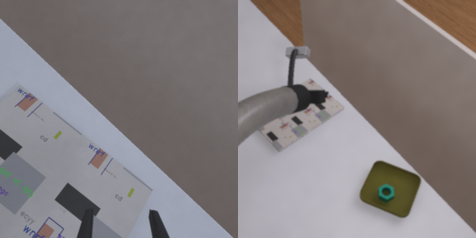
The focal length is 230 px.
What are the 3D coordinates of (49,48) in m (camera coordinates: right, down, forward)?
(-0.271, -0.275, 0.887)

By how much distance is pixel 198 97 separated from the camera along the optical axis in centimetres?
61.0

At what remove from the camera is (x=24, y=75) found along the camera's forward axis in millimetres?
239

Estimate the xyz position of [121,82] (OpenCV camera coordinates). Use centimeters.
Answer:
(0.7, -12.0, 75.6)

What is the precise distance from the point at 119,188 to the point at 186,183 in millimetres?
752

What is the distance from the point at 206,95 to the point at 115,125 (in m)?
0.44

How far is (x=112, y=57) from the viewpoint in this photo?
70.8 centimetres

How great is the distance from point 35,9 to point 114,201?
788 mm

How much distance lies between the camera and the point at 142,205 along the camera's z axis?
0.22 m

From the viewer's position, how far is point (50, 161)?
0.669 feet

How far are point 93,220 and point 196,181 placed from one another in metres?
0.73

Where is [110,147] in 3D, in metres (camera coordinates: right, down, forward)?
(-0.009, 0.030, 0.241)

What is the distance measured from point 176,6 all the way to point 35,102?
406mm

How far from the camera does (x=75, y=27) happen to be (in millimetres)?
724

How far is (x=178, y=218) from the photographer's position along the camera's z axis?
0.24 metres

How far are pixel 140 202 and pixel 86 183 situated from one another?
2.15 inches

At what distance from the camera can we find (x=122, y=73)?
725mm

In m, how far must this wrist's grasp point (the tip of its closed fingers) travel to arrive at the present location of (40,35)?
0.87

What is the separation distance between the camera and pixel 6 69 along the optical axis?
235 millimetres
